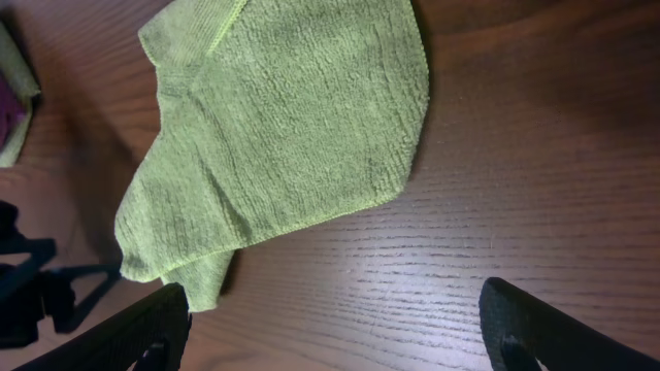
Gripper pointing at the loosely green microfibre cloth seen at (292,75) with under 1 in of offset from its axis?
no
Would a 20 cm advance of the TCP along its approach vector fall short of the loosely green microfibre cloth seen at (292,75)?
no
